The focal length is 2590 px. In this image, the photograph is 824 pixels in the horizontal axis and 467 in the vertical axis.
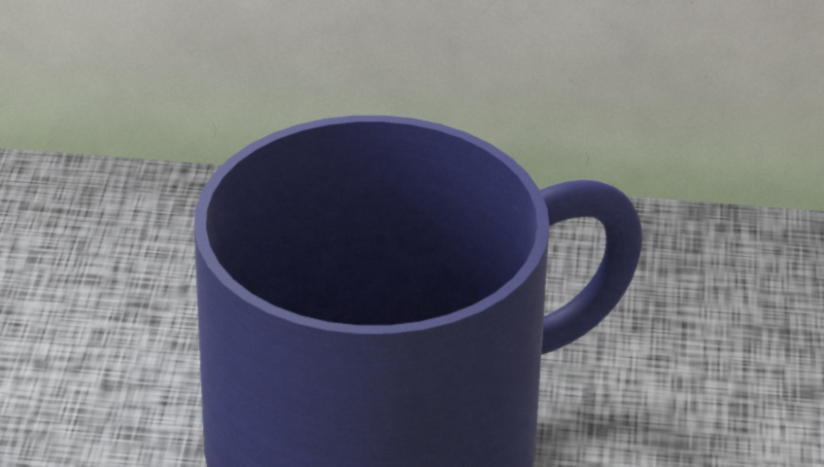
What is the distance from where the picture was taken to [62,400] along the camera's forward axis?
72.3 cm

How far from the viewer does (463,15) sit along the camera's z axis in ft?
2.665

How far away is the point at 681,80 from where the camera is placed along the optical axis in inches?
32.23

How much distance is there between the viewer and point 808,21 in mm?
800

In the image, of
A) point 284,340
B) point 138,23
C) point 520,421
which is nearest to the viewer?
point 284,340

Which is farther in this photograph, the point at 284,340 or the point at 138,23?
the point at 138,23

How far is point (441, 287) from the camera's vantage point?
723 millimetres

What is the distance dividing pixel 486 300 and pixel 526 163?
21.4 cm

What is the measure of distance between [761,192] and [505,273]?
16.9 cm

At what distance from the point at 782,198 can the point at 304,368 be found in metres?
0.258

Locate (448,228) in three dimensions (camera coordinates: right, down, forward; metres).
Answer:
(0.010, -0.001, 0.709)

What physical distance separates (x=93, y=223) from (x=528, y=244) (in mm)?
167

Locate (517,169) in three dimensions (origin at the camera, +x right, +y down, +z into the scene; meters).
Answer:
(0.028, -0.017, 0.678)

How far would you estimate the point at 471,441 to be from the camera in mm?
658

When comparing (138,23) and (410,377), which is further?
(138,23)

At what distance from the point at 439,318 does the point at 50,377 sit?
15.0 cm

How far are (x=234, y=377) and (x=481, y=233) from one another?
0.087 m

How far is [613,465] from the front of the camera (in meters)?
0.706

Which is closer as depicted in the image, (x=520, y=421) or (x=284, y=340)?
(x=284, y=340)

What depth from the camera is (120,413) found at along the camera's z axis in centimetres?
71.9

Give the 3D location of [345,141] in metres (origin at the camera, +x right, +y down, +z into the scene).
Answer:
(-0.018, -0.025, 0.697)

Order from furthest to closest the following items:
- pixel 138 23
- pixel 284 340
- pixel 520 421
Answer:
1. pixel 138 23
2. pixel 520 421
3. pixel 284 340

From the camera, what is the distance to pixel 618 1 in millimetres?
803
